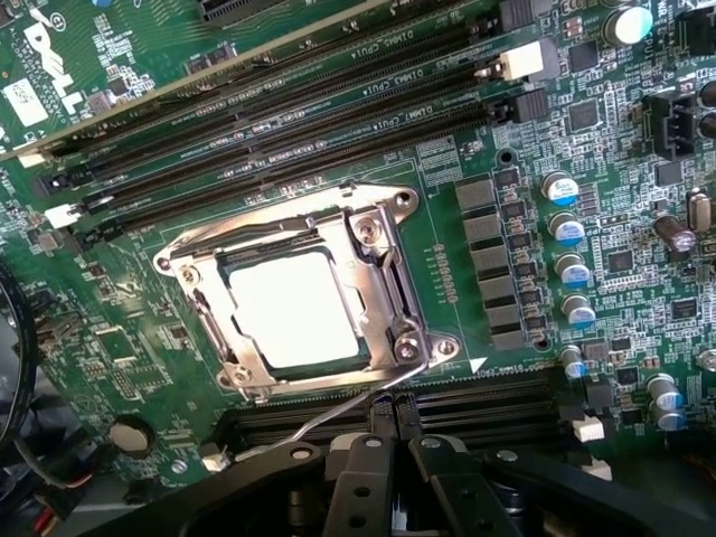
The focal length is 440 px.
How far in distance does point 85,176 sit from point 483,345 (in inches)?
5.89

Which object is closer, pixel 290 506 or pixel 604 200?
pixel 290 506

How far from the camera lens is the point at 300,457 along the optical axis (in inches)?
3.92

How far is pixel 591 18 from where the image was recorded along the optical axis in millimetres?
108

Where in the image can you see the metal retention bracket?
(375,270)

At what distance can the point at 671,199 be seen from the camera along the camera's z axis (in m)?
0.123

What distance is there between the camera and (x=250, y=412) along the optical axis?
188mm

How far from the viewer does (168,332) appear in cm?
18.2

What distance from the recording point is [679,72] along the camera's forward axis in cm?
11.0

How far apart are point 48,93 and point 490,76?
141mm

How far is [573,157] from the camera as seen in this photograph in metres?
0.123

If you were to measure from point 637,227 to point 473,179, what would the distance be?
50mm

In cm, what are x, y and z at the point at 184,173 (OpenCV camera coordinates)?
(-5.8, -3.3, 14.7)

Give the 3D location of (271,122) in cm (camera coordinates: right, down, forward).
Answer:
(-2.6, -4.6, 13.4)

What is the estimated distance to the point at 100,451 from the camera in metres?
0.221

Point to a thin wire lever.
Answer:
(337,408)

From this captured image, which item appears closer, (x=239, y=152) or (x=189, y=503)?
(x=189, y=503)

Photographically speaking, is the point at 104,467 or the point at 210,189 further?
the point at 104,467

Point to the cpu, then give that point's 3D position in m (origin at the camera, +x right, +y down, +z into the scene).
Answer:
(293, 308), at (-0.022, 0.012, 0.154)

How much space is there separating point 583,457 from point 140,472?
8.39 inches
